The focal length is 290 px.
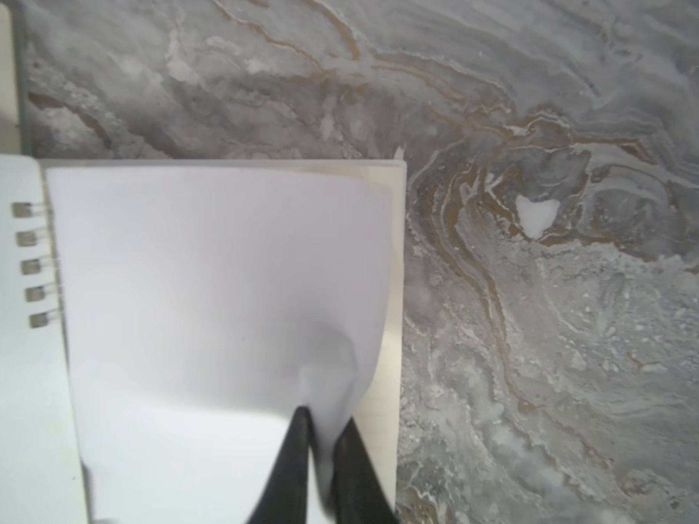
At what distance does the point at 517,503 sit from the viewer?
171 mm

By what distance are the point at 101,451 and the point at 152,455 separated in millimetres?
22

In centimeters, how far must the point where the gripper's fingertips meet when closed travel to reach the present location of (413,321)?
6.5

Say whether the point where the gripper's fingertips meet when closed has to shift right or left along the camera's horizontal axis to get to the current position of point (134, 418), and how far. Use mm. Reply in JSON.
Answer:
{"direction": "left", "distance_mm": 81}

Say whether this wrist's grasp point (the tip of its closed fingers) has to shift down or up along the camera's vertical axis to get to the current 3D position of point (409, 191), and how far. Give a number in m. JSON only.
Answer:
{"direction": "up", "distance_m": 0.079}

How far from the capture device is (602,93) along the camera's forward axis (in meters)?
0.143

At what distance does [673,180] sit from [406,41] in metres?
0.146

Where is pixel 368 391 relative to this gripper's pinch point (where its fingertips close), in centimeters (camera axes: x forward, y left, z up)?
(4.9, -1.6, -1.0)

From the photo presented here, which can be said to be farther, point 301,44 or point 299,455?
point 301,44

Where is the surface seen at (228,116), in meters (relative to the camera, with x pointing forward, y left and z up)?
(0.115, 0.050, 0.055)

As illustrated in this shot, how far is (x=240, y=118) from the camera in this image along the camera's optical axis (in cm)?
11.6

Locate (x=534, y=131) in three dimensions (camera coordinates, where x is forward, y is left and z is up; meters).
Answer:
(0.140, -0.083, 0.056)

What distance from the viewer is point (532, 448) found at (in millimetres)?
166

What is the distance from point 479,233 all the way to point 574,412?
0.351 feet

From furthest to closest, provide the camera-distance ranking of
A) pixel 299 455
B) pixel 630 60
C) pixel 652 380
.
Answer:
pixel 652 380 → pixel 630 60 → pixel 299 455

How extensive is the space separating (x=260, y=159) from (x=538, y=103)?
0.413 ft

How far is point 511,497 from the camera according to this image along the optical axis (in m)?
0.169

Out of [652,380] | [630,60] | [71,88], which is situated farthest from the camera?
[652,380]

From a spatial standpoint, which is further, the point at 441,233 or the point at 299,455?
the point at 441,233

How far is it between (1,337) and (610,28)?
0.275 meters

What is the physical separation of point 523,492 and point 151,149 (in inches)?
9.55

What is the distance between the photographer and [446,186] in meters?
0.137

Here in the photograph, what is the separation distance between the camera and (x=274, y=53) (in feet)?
0.377

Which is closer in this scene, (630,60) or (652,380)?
(630,60)

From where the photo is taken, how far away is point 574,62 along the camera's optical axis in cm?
13.8

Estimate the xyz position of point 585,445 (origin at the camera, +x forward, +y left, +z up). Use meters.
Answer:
(0.172, -0.127, -0.092)

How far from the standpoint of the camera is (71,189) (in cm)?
10.5
